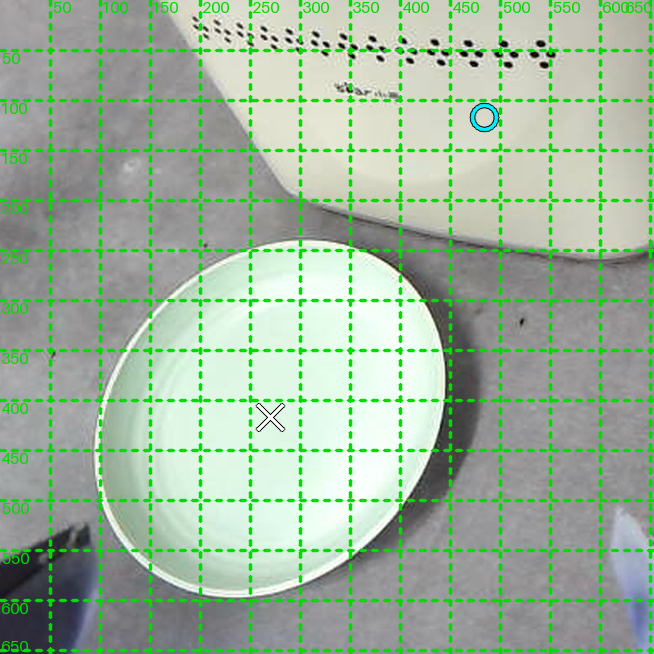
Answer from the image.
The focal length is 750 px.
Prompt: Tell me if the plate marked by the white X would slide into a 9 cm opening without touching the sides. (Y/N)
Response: N

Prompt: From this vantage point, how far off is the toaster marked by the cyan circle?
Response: 30.5 cm

